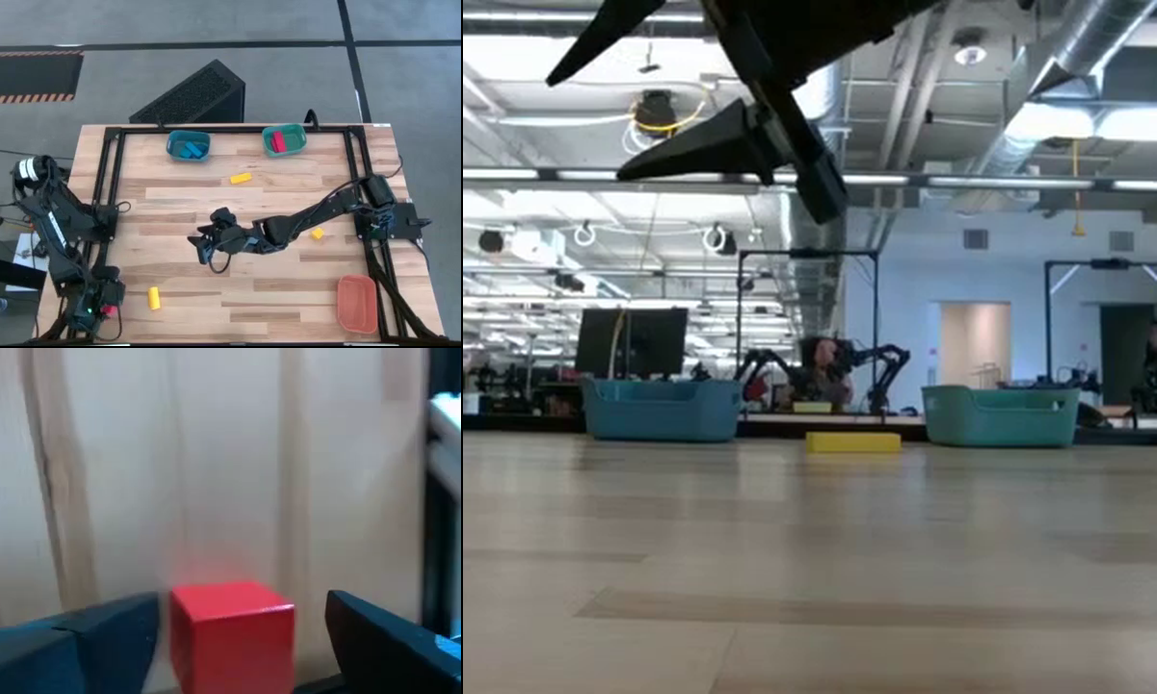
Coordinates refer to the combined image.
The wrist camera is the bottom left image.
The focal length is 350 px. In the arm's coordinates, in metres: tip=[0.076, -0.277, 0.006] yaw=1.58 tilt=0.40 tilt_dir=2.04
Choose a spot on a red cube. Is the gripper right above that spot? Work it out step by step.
Red cube: pixel (232, 641)
Spot straight below the gripper: (243, 607)
Error right in the image ≈ -0.011 m
Error up in the image ≈ -0.001 m
Image right, in the arm's axes = (cos(yaw), sin(yaw)) = (cos(1.58), sin(1.58)) = (-0.009, 1.000)
Image up, in the arm's axes = (-sin(yaw), cos(yaw)) = (-1.000, -0.009)
Move = error right * image right + error up * image up = -0.011 * (-0.009, 1.000) + (-0.001) * (-1.000, -0.009) = (0.001, -0.011) m
Target = tip + move = (0.076, -0.277) + (0.001, -0.011) = (0.077, -0.288) m
Length of the move = sqrt(0.001^2 + (-0.011)^2) = 0.011 m
Lined up (within 0.02 m)? 0.011 < 0.02, so yes
